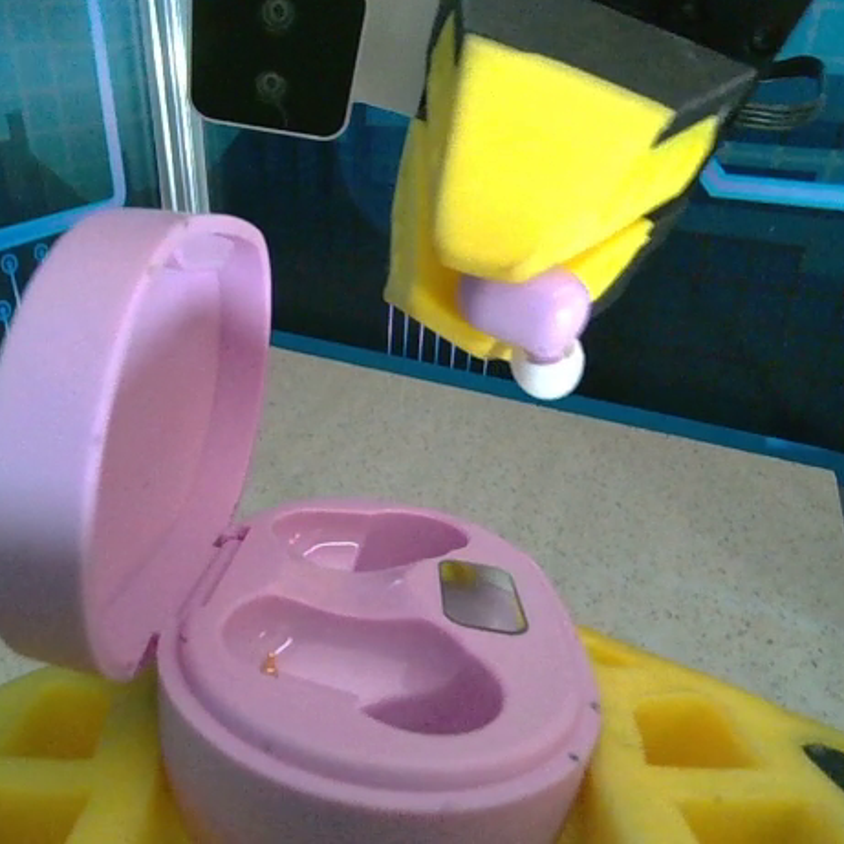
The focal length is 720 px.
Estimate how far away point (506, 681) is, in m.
0.065
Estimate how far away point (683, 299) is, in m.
0.628
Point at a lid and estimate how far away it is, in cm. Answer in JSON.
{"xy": [63, 568], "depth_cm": 5.6}
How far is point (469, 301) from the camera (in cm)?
11.5
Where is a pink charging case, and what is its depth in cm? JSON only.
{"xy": [376, 674], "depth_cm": 6.9}
